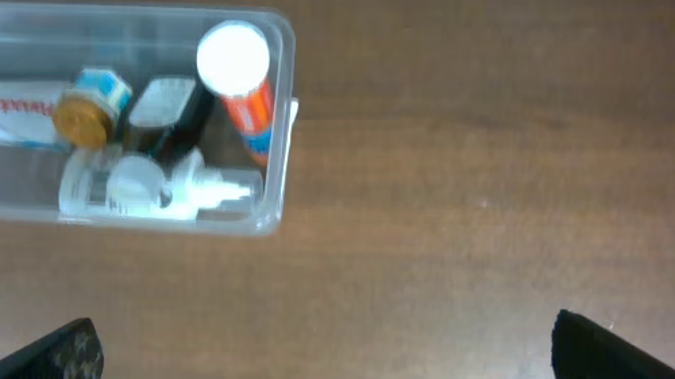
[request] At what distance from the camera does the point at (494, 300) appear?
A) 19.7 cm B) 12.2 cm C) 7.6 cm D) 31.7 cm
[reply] D
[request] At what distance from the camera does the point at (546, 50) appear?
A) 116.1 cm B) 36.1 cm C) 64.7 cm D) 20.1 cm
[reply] B
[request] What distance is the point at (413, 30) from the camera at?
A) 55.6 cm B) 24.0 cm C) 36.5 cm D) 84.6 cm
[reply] C
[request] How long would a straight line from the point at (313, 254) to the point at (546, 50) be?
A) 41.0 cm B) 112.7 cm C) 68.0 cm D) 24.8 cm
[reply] D
